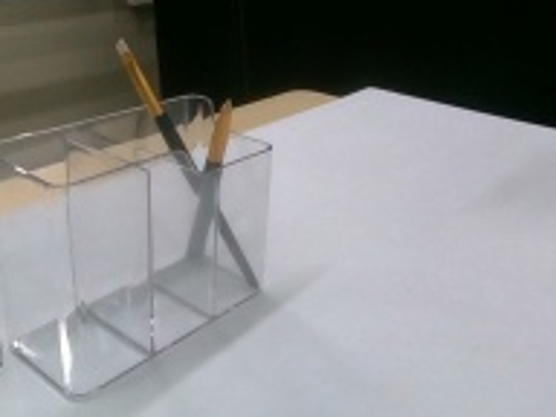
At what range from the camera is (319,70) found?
5.392 ft

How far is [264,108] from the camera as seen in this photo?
74.2cm

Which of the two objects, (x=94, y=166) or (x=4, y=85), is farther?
(x=4, y=85)

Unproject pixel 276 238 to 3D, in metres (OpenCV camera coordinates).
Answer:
(-0.001, 0.020, 0.411)

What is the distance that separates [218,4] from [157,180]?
1.407 m

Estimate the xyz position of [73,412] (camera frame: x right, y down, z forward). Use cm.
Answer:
(-8.7, 8.6, 26.1)

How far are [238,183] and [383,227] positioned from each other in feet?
0.535

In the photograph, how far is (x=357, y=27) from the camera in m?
1.535

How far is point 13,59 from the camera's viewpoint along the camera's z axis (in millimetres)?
1597

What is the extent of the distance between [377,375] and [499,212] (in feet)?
0.714

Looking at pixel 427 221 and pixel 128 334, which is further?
pixel 427 221

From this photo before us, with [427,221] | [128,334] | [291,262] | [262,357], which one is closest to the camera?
[128,334]

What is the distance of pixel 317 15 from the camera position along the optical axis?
159.6 cm

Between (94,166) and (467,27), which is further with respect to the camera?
(467,27)

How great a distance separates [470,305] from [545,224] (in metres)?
0.133

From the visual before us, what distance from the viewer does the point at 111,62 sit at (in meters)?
1.863

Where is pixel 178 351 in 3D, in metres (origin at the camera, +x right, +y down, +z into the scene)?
(-0.048, 0.069, 0.301)

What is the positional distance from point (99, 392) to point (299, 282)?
0.443ft

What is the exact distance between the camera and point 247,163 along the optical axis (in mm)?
302

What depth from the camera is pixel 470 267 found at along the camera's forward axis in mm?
393

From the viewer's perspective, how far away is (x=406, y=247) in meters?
0.411

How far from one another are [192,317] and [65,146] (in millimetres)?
102

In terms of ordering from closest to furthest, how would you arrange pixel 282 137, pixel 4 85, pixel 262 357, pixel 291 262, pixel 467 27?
pixel 262 357 < pixel 291 262 < pixel 282 137 < pixel 467 27 < pixel 4 85
